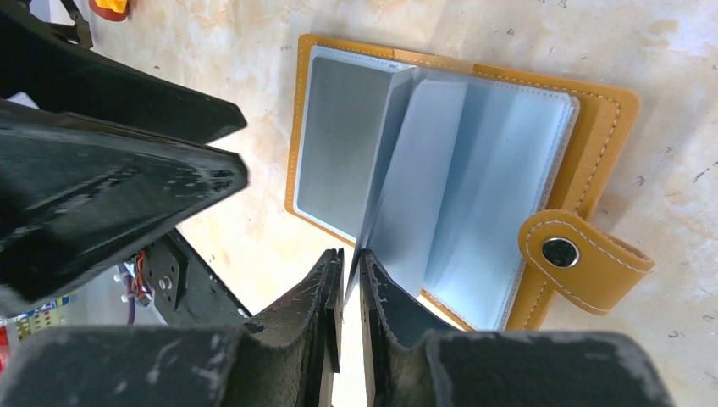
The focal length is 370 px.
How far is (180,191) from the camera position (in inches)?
5.02

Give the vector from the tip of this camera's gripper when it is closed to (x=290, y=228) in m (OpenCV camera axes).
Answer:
(-0.041, -0.006, 0.094)

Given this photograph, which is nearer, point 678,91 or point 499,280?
point 678,91

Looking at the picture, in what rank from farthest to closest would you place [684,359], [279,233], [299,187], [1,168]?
[279,233] → [299,187] → [684,359] → [1,168]

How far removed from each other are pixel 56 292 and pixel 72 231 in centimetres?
2.1

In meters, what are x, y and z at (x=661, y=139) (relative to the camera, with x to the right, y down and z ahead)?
(0.098, -0.022, 0.118)

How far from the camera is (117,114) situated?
0.548 ft

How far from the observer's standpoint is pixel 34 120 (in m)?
0.103

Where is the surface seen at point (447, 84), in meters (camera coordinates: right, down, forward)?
(0.032, -0.044, 0.133)

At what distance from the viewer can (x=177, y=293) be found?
35.3 cm

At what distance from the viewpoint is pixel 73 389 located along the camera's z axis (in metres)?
0.030

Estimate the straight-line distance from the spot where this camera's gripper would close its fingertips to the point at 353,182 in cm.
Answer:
5.1

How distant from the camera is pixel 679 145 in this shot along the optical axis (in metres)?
0.115

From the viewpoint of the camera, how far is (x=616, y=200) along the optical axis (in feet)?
0.423

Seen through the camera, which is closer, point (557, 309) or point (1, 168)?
point (1, 168)

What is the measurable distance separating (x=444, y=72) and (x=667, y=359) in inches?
5.31

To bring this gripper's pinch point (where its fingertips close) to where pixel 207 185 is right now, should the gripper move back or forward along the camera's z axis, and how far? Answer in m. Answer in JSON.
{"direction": "back", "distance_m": 0.019}

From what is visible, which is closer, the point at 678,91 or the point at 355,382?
the point at 678,91

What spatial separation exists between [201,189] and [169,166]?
0.043 ft

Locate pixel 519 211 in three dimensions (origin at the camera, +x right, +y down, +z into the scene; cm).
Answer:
(6.2, 0.2, 14.2)

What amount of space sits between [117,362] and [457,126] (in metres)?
0.139

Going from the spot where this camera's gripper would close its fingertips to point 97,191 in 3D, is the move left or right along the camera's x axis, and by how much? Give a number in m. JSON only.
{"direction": "left", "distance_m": 0.081}

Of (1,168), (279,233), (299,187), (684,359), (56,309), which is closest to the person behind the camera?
(1,168)

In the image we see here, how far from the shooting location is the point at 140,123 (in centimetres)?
17.1

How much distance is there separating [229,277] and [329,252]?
0.652 ft

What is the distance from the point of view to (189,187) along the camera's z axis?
0.128 metres

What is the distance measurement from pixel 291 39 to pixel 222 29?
6.8 centimetres
